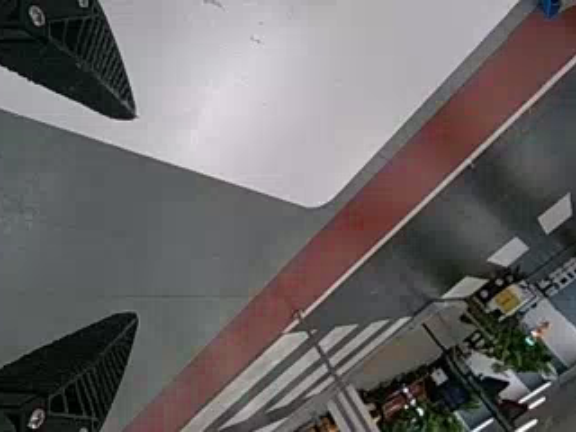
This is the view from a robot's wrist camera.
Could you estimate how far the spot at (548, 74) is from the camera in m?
The spot at (548, 74) sits about 2.49 meters away.
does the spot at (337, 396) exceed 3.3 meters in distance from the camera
yep
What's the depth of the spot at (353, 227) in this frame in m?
2.66 meters.
